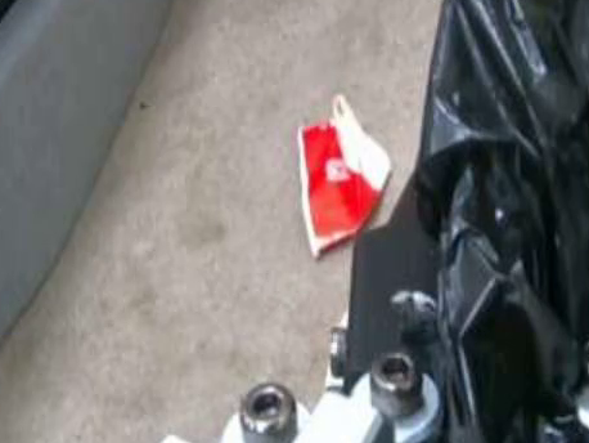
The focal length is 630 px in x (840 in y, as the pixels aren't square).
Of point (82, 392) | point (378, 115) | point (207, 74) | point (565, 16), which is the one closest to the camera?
point (565, 16)

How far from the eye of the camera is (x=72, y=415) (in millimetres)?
616

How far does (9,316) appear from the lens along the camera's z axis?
2.283 ft

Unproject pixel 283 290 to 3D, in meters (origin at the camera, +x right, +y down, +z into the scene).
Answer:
(-0.009, 0.052, 0.638)

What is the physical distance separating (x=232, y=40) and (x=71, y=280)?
1.207ft

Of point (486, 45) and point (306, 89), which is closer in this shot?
point (486, 45)

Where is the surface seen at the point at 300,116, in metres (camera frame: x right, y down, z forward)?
(0.010, -0.098, 0.799)

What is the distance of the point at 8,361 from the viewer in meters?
0.679

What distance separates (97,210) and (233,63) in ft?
0.820

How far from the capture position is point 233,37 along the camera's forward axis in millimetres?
957

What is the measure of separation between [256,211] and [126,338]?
6.65 inches

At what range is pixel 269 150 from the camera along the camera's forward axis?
775 mm

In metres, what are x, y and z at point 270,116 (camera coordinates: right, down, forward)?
(-0.028, -0.100, 0.814)

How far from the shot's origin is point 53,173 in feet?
2.408

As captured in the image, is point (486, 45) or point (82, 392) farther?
point (82, 392)

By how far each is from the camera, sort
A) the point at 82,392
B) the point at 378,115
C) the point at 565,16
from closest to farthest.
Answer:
the point at 565,16 < the point at 82,392 < the point at 378,115

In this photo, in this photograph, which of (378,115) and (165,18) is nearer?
(378,115)

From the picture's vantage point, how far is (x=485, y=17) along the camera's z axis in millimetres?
120

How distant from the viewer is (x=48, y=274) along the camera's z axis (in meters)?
0.739

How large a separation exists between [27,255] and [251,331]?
260 millimetres

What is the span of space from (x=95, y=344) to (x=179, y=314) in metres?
0.086

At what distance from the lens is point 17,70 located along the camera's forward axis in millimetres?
671

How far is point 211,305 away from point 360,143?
0.208m
